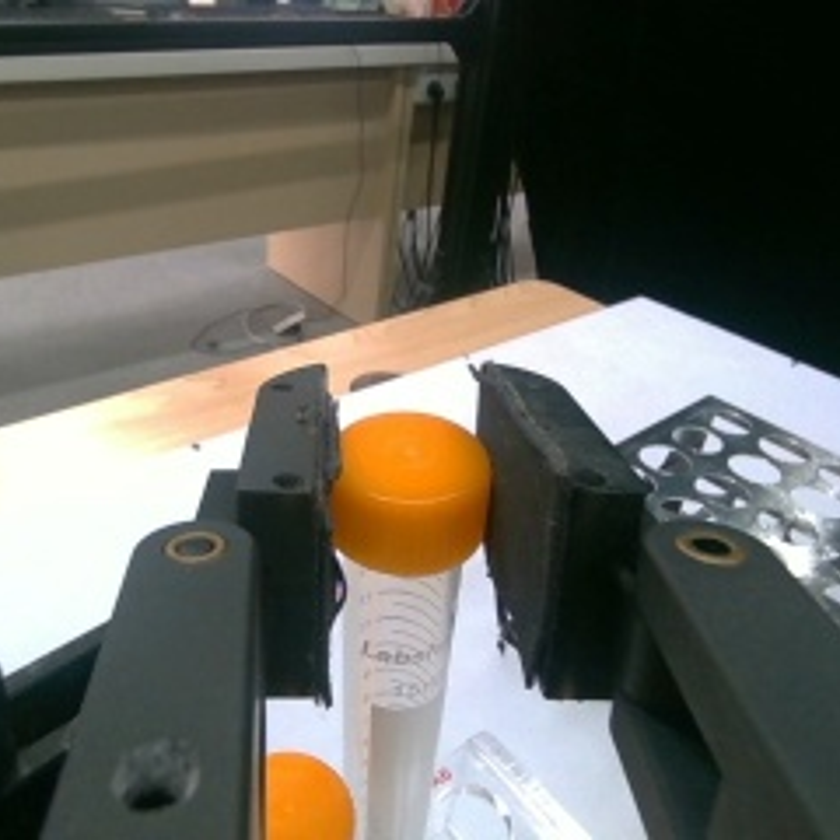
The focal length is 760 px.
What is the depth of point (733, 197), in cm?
110.0
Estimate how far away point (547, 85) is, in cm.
135.6
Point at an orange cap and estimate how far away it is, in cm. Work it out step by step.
Position in the image: (411, 498)
Endpoints: (411, 414), (411, 575)
Size in the image = 575 − 414 = 161 px
Physical size ≈ 2.1 cm
Distance = focal length × physical size ÷ size in the image = 760 × 2.1 ÷ 161 = 9.9 cm
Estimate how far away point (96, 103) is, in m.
1.38
